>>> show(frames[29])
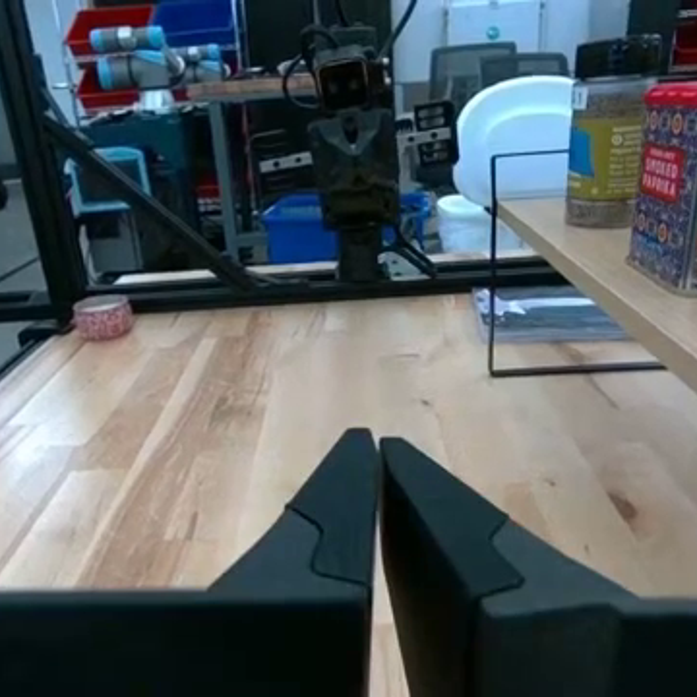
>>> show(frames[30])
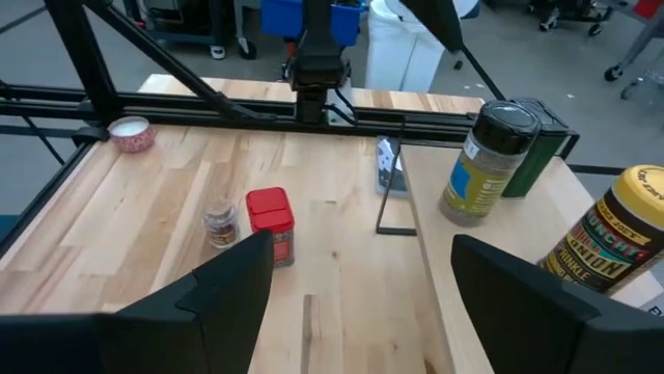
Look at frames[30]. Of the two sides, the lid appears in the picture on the right.
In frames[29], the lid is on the right.
